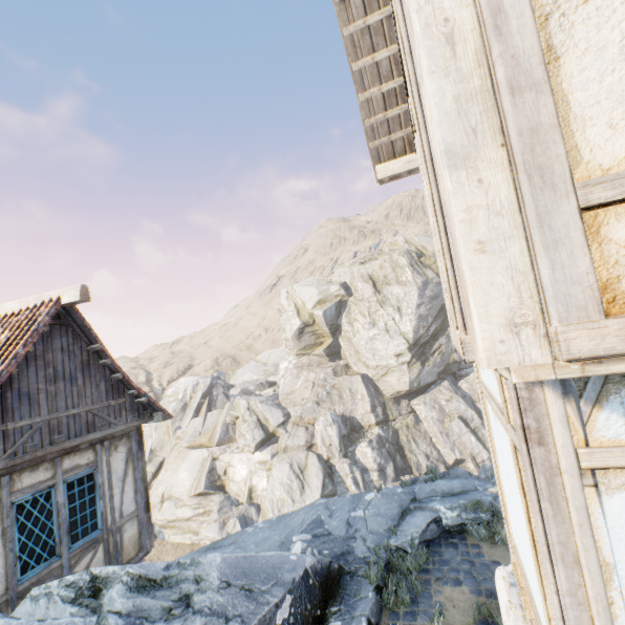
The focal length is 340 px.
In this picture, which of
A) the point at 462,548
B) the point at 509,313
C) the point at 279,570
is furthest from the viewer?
the point at 462,548

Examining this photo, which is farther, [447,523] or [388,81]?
[447,523]

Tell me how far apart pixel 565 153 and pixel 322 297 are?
3555 cm

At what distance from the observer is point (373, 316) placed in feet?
111

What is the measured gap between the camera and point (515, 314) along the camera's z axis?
129 centimetres

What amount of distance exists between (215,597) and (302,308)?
3477 cm

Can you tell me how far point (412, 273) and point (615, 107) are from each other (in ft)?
110

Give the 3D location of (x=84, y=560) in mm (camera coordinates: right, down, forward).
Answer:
(-4458, 4868, 6622)

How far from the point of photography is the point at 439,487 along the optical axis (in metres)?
8.37

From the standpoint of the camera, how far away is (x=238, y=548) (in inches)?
288

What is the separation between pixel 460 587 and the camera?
536 centimetres

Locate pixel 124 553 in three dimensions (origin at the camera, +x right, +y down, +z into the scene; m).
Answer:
(-4.14, 5.32, 7.43)

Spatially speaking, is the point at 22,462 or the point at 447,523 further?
the point at 447,523

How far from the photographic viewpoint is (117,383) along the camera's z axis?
25.9ft

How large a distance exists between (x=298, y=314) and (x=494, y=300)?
37.4 meters

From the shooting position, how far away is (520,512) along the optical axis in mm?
2662

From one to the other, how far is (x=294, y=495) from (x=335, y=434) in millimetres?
5677

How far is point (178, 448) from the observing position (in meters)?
31.0

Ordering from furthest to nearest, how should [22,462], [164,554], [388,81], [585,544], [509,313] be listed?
[164,554] > [22,462] > [388,81] > [585,544] > [509,313]

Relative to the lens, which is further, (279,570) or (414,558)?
(414,558)

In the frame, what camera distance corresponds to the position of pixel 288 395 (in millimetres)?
33674

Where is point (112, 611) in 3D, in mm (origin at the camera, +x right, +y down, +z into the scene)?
(-2526, 3803, 4269)

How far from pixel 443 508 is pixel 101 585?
6295mm
